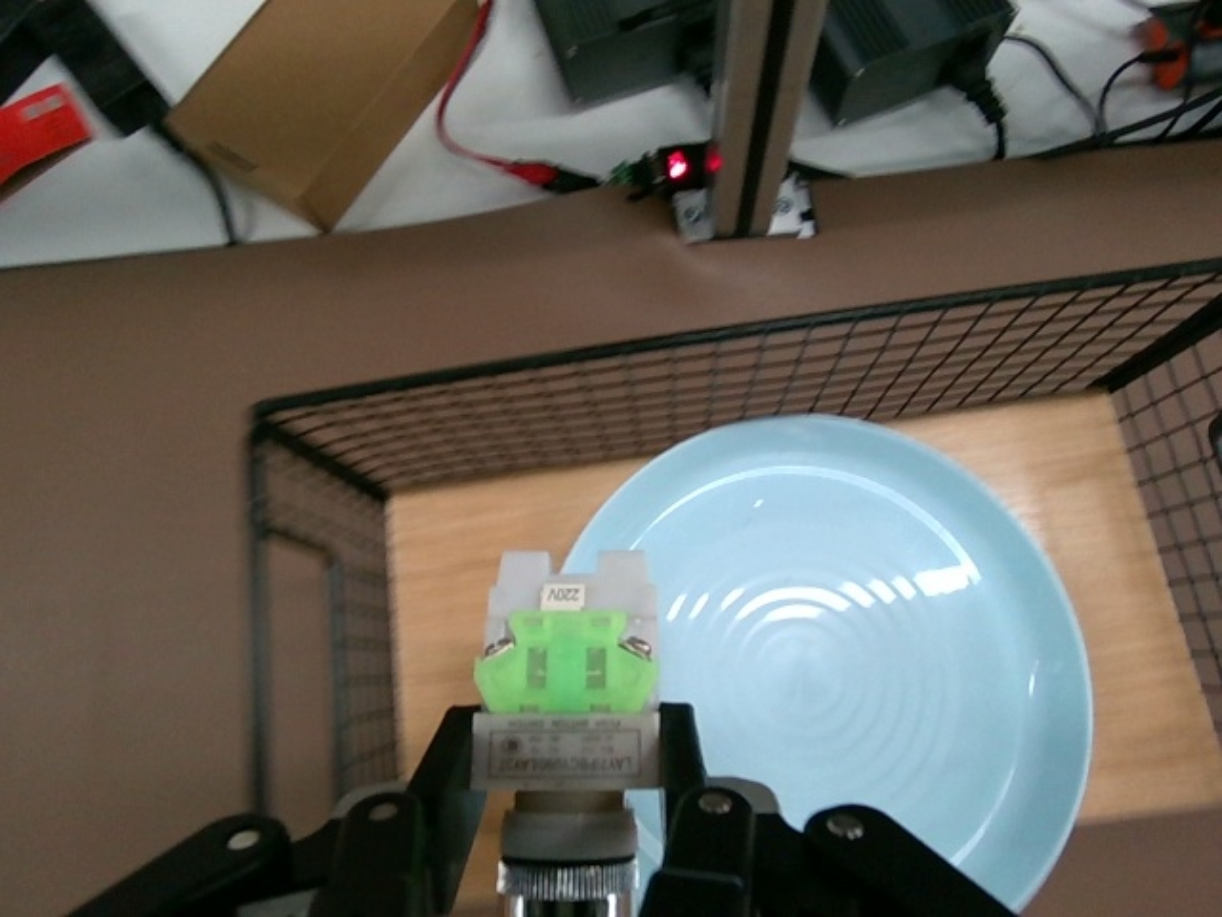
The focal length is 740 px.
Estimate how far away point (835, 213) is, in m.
0.49
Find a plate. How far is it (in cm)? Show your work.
Position in the image: (871, 639)
Opposite edges: (624, 483), (1085, 780)
Apparent size = sqrt((1085 - 624)**2 + (780 - 483)**2) = 548 px
Physical size ~ 18.0 cm
Distance = focal length * physical size / apparent size = 740 * 18.0 / 548 = 24.3 cm
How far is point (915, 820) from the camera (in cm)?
25.0
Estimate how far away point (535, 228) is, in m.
0.50
